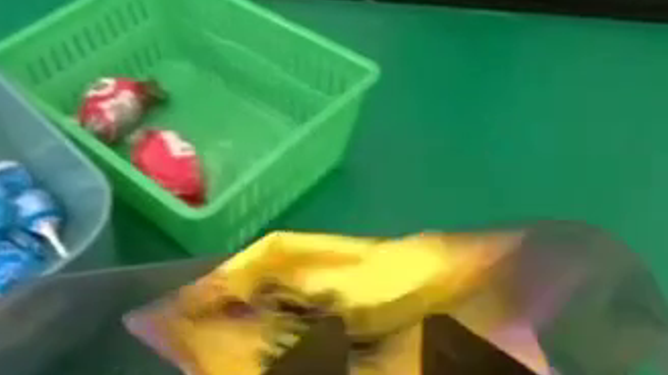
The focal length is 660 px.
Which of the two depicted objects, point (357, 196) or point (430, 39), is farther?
point (430, 39)

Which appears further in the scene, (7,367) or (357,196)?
(357,196)

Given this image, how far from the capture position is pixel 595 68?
1.254ft

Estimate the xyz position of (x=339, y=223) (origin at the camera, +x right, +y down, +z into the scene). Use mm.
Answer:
(2, 17, 307)

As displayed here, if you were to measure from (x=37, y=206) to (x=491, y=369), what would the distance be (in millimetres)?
254

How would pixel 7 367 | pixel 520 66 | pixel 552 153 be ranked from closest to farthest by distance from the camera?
1. pixel 7 367
2. pixel 552 153
3. pixel 520 66

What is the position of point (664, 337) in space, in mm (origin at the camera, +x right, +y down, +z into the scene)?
(91, 41, 183)

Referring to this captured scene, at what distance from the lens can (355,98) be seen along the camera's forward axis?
284mm

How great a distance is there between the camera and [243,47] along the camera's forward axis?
339mm

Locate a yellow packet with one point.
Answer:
(343, 294)

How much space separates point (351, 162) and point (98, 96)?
5.14 inches

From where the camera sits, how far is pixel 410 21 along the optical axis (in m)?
0.410

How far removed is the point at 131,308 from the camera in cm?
20.1

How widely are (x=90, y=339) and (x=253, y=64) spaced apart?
0.176 meters

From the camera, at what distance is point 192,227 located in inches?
9.57

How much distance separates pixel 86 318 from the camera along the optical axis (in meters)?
0.202

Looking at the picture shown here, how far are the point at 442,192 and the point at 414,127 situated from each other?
46 mm

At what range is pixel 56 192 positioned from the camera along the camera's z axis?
0.963ft
